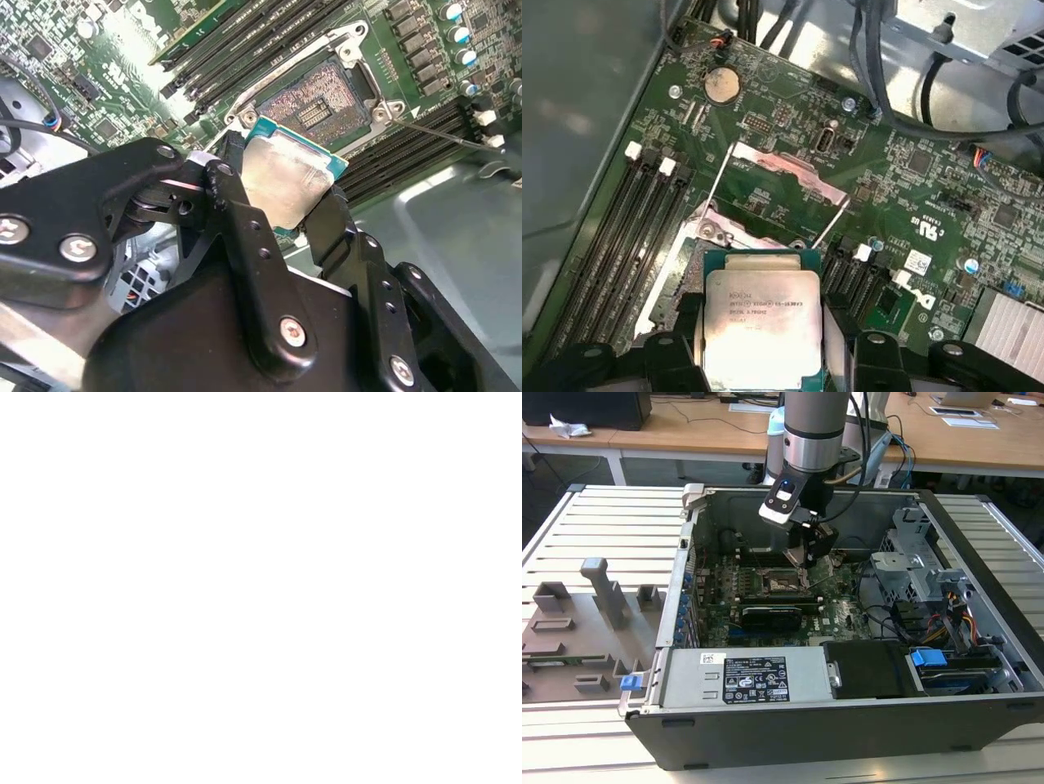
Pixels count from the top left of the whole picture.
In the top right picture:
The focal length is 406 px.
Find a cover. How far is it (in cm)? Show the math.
Position in the image: (780, 166)
Endpoints: (737, 143), (846, 195)
Size in the image = sqrt((846 - 737)^2 + (195 - 143)^2) = 121 px
Actual size ≈ 6.9 cm
Depth = focal length * actual size / size in the image = 406 * 6.9 / 121 = 23.2 cm
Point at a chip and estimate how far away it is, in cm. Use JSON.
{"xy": [764, 321], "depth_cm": 14.9}
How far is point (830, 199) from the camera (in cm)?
23.2
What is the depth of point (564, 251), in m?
0.228
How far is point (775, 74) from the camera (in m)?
0.236
